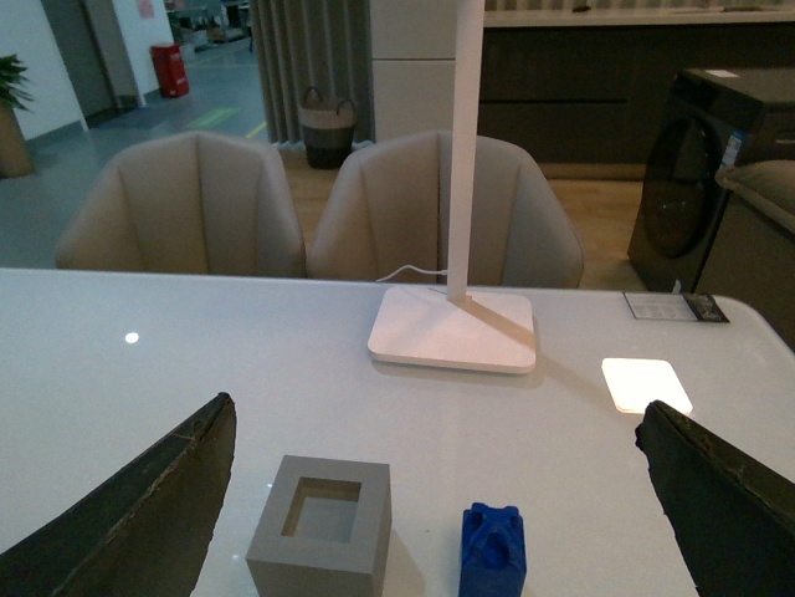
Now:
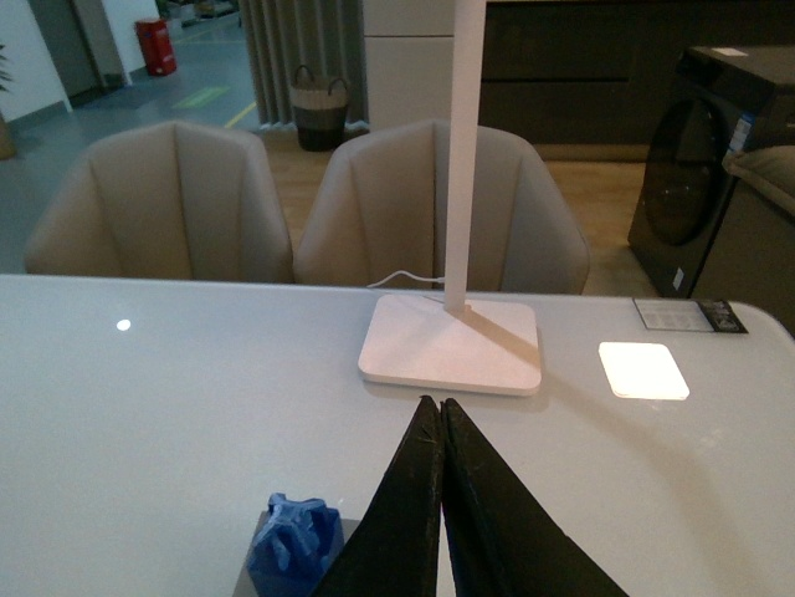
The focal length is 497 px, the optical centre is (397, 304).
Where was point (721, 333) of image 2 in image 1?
[704, 323]
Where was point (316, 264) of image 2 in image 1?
[327, 261]
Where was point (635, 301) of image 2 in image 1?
[625, 295]
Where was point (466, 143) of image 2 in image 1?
[467, 143]
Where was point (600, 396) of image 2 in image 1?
[592, 375]
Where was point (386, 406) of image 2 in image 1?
[393, 383]
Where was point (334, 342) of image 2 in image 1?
[345, 329]
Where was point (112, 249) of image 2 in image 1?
[136, 248]
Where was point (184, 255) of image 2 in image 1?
[202, 254]
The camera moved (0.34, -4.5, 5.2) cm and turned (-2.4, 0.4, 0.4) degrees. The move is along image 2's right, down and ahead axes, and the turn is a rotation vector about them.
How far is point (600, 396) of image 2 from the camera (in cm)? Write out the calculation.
In image 1: (592, 375)
Lens distortion: small
Corrected for the turn = (592, 375) rotated by (2.4, -0.4, -0.4) degrees = (587, 352)
Disparity in y = 352 - 396 = -44 px
Pixels from centre = 352 - 304 = 48 px
Depth = (focal length × move down - pixels from centre × move ahead) / disparity = (497 × (-4.5) - 48 × 5.2) / (-44) = (-2236.5 - 249.6) / (-44) = -2486.1 / (-44) = 56.5 cm
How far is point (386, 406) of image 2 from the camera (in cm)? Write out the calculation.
In image 1: (393, 383)
Lens distortion: small
Corrected for the turn = (393, 383) rotated by (2.4, -0.4, -0.4) degrees = (390, 362)
Disparity in y = 362 - 406 = -44 px
Pixels from centre = 362 - 304 = 58 px
Depth = (focal length × move down - pixels from centre × move ahead) / disparity = (497 × (-4.5) - 58 × 5.2) / (-44) = (-2236.5 - 301.6) / (-44) = -2538.1 / (-44) = 57.7 cm
